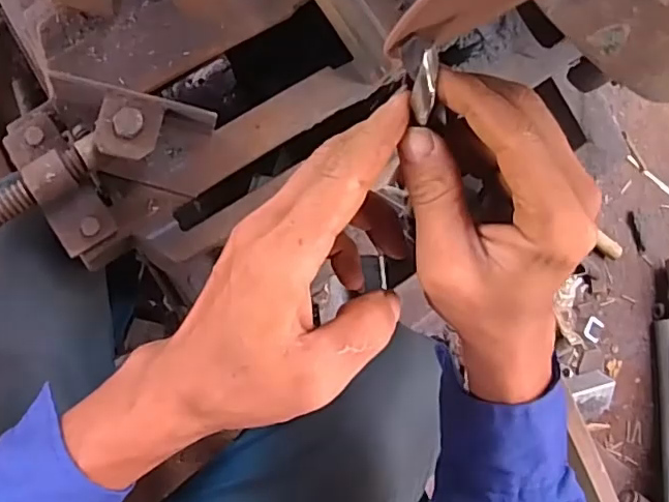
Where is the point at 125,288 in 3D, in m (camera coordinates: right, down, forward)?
(-0.187, 0.034, 0.549)

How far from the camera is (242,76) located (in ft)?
2.099

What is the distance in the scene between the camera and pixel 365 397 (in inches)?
18.91

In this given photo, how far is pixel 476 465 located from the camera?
12.77 inches

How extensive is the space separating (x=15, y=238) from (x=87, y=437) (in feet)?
0.768

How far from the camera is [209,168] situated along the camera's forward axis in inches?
18.24

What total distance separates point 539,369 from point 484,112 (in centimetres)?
14.3

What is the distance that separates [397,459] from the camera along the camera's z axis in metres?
0.487

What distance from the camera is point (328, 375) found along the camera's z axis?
9.68 inches

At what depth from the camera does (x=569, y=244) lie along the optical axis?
0.229 metres

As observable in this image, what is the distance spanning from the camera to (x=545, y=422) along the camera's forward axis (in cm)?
30.3

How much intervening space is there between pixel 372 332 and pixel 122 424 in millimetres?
121

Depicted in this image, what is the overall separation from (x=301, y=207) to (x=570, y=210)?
103 millimetres

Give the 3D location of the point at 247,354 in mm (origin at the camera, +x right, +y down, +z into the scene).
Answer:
(-33, 40, 242)

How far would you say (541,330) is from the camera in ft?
0.964

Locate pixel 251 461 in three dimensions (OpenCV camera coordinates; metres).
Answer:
(-0.065, 0.173, 0.499)
